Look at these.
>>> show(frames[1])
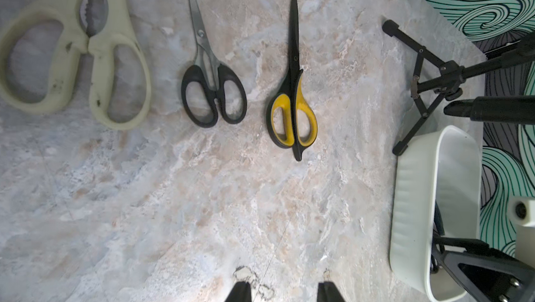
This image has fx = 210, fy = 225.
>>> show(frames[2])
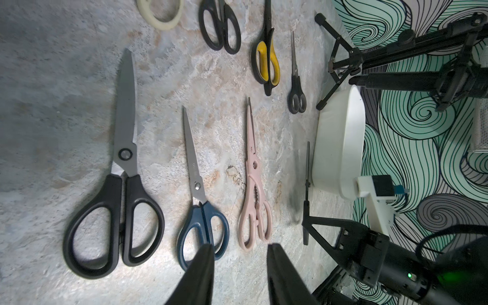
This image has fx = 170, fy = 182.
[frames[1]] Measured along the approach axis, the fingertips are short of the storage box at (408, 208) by 19.8 cm.
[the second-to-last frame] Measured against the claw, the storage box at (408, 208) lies right.
